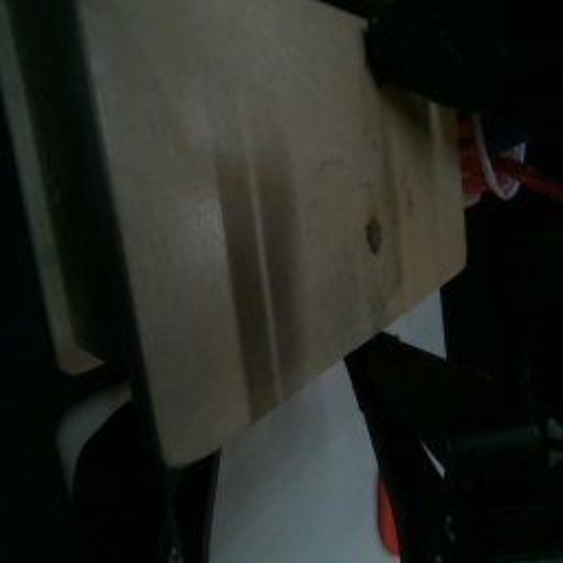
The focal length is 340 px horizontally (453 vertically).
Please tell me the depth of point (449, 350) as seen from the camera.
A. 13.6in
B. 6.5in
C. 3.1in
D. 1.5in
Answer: A
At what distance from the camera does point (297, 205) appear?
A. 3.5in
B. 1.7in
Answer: A
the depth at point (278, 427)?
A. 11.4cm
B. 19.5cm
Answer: B
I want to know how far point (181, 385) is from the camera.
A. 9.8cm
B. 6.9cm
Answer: B
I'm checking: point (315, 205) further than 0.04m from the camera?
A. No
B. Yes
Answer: B
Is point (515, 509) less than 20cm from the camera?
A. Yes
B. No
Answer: A
